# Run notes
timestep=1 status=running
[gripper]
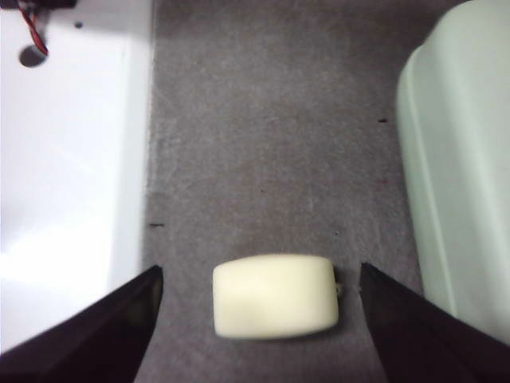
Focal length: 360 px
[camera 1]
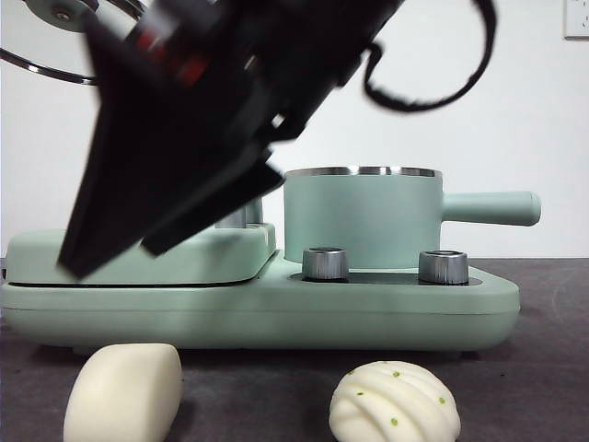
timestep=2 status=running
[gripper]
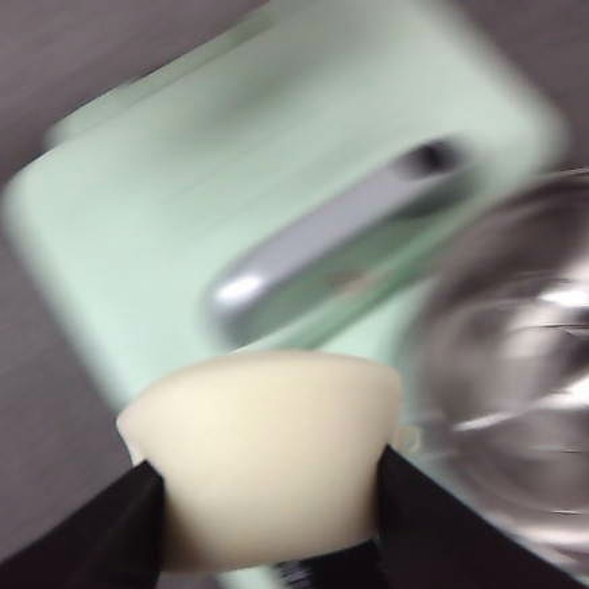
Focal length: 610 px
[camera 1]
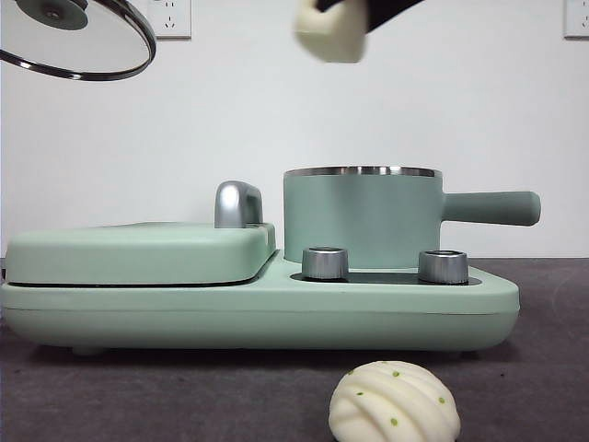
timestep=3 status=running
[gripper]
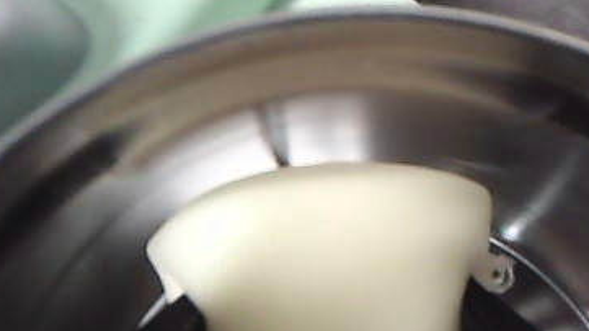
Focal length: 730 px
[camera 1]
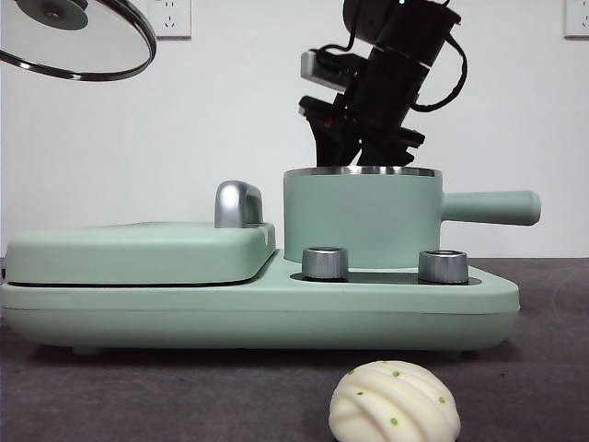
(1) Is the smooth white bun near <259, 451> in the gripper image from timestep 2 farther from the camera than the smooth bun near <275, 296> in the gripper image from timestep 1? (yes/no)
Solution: No.
